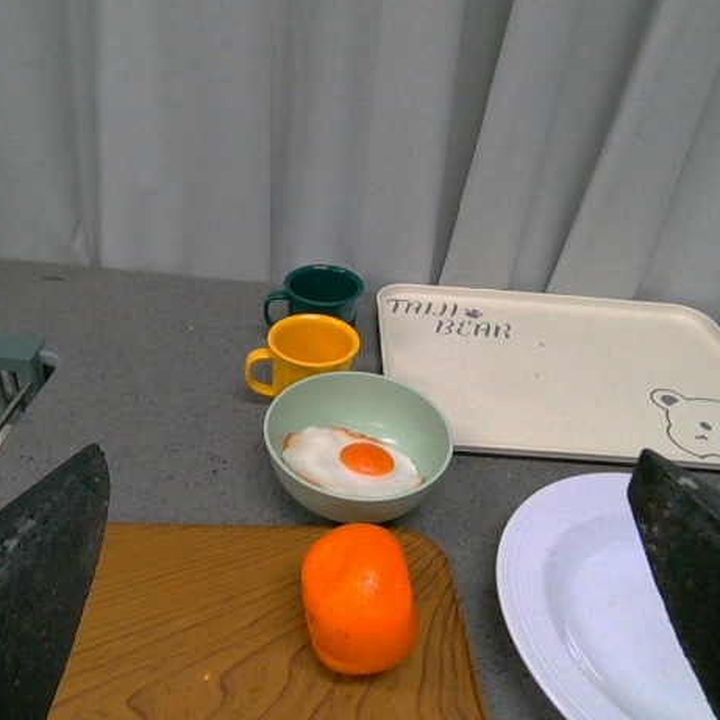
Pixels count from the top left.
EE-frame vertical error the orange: Down: 19.0 cm
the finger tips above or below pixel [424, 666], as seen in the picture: Above
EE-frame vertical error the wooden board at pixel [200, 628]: Down: 24.4 cm
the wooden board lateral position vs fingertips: Left: 7.0 cm
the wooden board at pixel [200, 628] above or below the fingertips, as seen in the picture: Below
